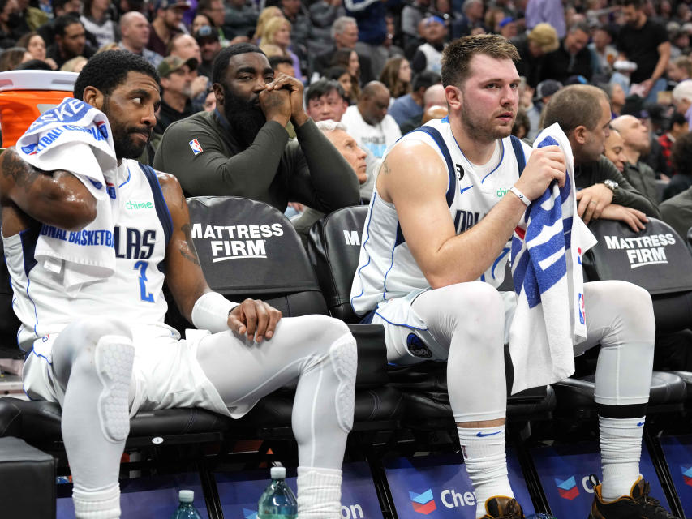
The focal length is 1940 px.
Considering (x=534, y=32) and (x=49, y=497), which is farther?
(x=534, y=32)

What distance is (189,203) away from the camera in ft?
22.8

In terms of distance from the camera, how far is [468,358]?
545 centimetres

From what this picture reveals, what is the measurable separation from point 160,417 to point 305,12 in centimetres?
1723

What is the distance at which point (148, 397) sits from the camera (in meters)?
5.34

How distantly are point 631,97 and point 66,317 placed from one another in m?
16.6

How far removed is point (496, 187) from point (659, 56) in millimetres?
18335

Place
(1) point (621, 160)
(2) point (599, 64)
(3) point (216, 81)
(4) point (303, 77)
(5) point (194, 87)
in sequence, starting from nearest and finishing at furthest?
(3) point (216, 81), (1) point (621, 160), (5) point (194, 87), (4) point (303, 77), (2) point (599, 64)

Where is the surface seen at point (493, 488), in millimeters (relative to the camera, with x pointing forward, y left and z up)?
(5408, -412, -639)

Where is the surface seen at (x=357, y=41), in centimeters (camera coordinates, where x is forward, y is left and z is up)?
(2120, -12, 238)

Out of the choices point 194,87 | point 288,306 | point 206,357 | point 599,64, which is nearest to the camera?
point 206,357

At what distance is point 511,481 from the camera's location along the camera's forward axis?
6.66m

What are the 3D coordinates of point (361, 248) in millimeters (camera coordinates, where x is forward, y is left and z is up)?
(6907, -55, 39)

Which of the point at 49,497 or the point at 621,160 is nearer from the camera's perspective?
the point at 49,497

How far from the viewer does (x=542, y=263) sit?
5964 millimetres

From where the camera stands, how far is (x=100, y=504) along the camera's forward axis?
4.63 m

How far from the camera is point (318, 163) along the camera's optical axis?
7.80m

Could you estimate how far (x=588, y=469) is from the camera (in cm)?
699

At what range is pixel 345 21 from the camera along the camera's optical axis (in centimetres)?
1994

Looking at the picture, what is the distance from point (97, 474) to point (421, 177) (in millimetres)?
1856

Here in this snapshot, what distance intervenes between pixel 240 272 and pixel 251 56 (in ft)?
5.15

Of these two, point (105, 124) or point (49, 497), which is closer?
point (49, 497)

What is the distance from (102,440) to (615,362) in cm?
217
